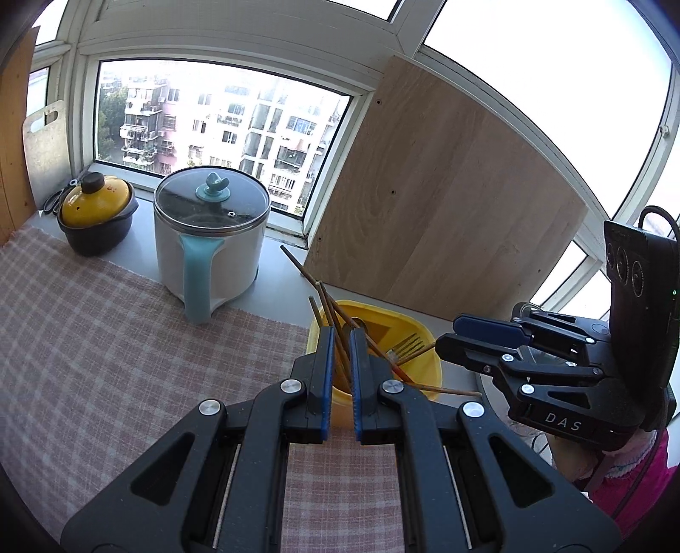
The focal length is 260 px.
Weighing the spot at <284, 346> against the teal handle near <210, 243> for camera distance, the nearer is the teal handle near <210, 243>.
Measured from the camera, the spot at <505, 262> is 18.7 in away.
The depth of the yellow square utensil holder near <419, 340> is 11.7 in.
The large wooden board near <441, 204> is at a depth of 16.2 in.
Looking through the camera, the spot at <463, 104> is about 12.5 in away.
Of the spot at <549, 387> and the spot at <525, 164>, the more remote from the camera is the spot at <525, 164>.
